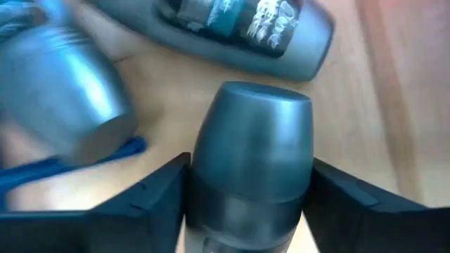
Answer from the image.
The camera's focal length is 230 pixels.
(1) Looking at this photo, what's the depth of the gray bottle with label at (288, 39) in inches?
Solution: About 3.4 inches
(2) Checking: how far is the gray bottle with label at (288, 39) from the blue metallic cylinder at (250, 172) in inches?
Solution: About 2.1 inches
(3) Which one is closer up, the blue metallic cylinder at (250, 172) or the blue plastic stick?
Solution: The blue metallic cylinder
